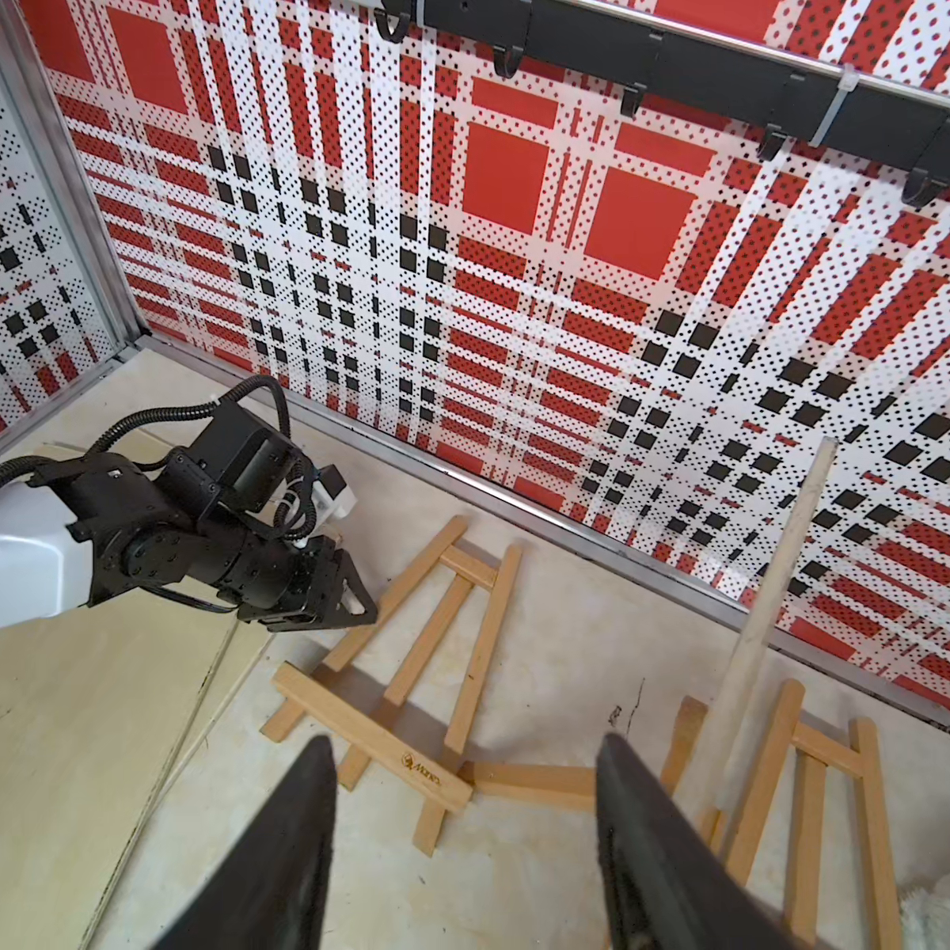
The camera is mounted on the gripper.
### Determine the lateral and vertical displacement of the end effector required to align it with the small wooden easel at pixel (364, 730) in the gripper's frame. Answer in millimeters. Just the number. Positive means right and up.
[-79, -294]

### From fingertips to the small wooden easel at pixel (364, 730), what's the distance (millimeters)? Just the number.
390

